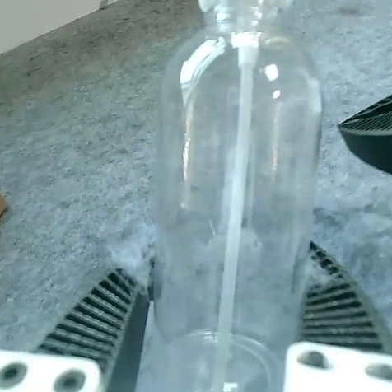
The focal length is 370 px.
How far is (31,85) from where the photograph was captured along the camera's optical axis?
343 mm

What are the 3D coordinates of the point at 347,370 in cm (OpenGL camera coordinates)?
(2.9, -3.3, -7.3)

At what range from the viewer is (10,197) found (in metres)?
0.256

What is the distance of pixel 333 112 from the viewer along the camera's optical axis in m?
0.264

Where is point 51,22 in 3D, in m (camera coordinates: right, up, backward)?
(-0.159, 0.190, -0.402)

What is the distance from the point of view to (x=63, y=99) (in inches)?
12.68

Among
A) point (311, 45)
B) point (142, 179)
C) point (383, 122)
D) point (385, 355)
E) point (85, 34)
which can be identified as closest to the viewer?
point (385, 355)

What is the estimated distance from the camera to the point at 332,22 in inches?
13.38

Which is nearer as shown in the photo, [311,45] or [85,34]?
[311,45]

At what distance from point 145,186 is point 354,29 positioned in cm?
23.4

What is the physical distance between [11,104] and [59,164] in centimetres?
10.4

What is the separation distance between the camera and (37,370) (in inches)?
2.89

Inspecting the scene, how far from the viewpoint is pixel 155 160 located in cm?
25.8

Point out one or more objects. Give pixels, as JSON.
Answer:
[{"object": "dip tube", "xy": [235, 206]}]

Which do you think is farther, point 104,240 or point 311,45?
point 311,45

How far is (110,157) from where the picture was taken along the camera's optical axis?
26.8cm

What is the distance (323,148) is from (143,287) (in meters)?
0.175

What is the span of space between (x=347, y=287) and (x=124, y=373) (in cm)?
5.9
